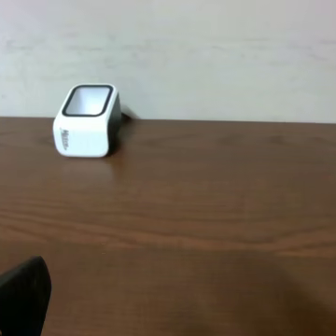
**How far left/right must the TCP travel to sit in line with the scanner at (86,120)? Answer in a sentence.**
Measured sideways from the fingers, the position of the scanner at (86,120) is 163mm to the left.

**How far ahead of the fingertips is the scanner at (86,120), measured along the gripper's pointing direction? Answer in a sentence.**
Measured along the approach axis, the fingertips are short of the scanner at (86,120) by 369mm.

